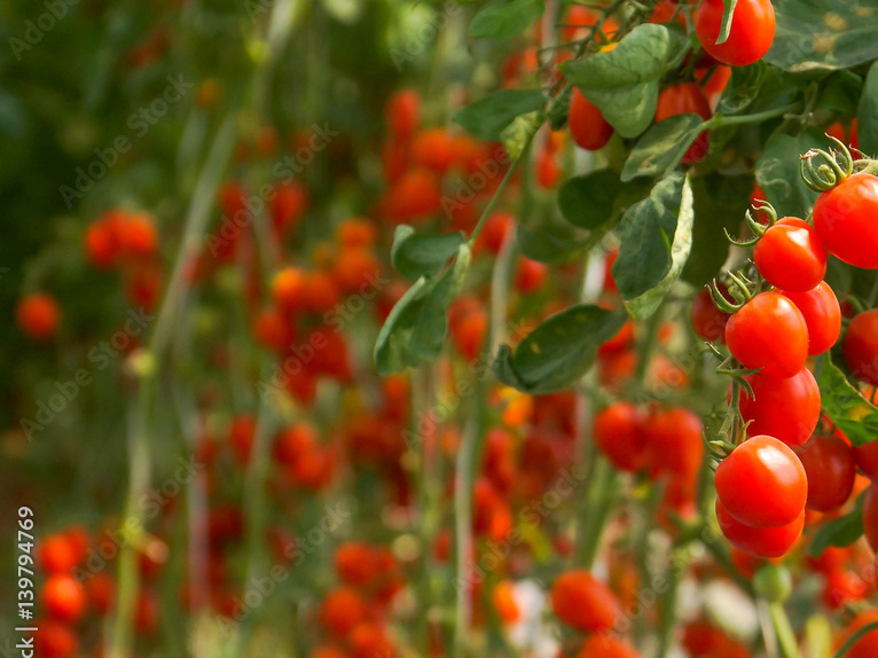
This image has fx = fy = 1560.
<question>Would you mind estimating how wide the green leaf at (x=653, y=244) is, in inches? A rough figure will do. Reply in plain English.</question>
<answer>To fit around the green leaf at (x=653, y=244), the fingers should spread 1 inch.</answer>
